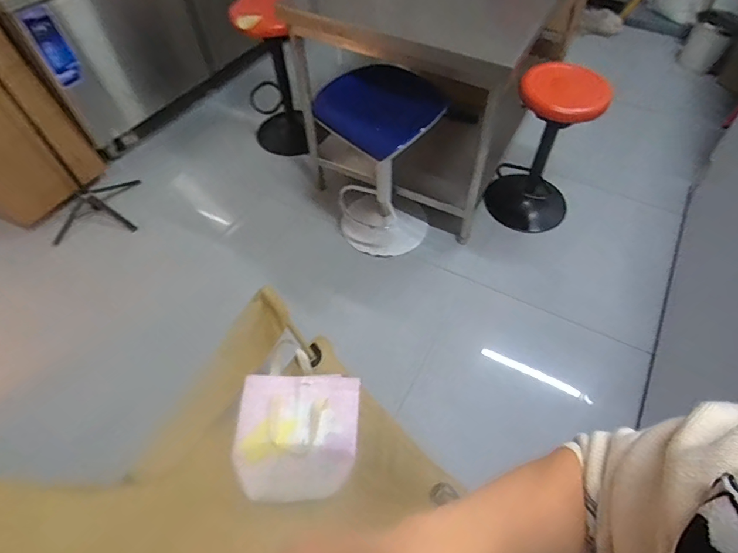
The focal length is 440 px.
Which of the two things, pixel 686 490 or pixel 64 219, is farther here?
pixel 64 219

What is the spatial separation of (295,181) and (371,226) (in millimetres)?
491

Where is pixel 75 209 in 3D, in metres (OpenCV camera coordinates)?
(-1.165, -0.268, 1.840)

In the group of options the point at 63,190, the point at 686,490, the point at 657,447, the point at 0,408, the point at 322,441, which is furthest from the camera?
the point at 63,190

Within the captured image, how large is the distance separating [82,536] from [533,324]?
1475mm

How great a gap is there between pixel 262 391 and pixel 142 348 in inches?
32.04

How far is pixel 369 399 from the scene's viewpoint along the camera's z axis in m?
1.11

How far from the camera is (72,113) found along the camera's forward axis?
1.76 meters

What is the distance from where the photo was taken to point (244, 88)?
2.02 m

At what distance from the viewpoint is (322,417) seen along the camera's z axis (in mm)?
989

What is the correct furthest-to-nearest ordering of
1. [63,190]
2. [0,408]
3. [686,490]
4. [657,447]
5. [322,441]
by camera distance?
[63,190]
[0,408]
[322,441]
[657,447]
[686,490]

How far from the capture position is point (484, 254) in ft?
5.92

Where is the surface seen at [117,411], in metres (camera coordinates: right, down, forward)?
(-0.834, 0.451, 1.529)

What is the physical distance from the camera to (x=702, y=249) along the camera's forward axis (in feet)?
4.61

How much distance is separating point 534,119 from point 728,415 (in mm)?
1623

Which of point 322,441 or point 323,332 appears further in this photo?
point 323,332

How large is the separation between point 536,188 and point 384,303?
0.81 m

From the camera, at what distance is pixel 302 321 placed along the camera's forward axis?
1669 millimetres

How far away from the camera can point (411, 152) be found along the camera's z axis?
5.363ft

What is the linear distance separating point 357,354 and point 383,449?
0.63 m

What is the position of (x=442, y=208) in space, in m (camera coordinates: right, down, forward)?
(0.299, -0.271, 1.730)

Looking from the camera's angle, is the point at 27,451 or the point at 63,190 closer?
the point at 27,451

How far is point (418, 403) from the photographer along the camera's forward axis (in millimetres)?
1638
